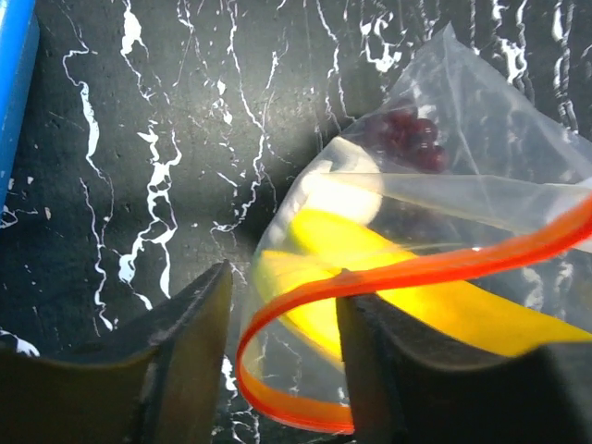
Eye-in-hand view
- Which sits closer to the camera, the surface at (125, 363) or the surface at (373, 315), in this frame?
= surface at (125, 363)
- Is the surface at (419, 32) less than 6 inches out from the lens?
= No
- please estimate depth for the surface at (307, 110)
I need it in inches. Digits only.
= 12.2
